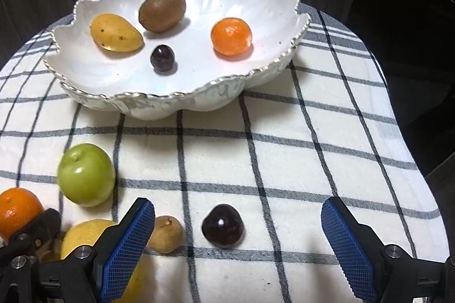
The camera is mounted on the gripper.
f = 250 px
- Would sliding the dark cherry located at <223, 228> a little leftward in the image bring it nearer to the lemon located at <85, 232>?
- Yes.
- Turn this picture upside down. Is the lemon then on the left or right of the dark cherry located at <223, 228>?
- Right.
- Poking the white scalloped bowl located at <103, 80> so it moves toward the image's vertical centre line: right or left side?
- Left.
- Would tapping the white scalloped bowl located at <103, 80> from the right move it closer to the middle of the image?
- No.
